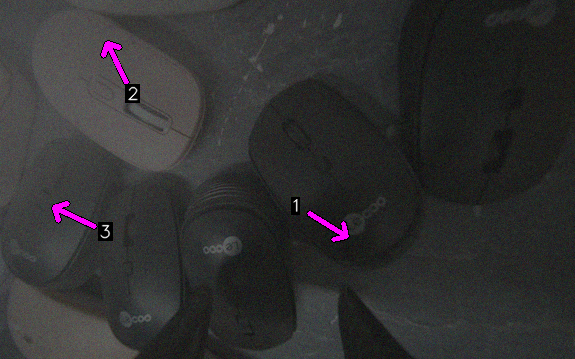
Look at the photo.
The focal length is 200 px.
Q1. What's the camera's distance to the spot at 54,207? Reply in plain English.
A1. The spot at 54,207 lies at roughly 12.0 cm from the camera.

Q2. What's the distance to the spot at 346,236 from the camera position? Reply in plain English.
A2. Relative to the camera, the spot at 346,236 sits at a depth of 8.9 cm.

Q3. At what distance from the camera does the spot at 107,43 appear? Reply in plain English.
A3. From the lens, the spot at 107,43 is about 9.6 cm away.

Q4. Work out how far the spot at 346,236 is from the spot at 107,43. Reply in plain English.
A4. A straight line from the spot at 346,236 to the spot at 107,43 would be 14.0 cm long.

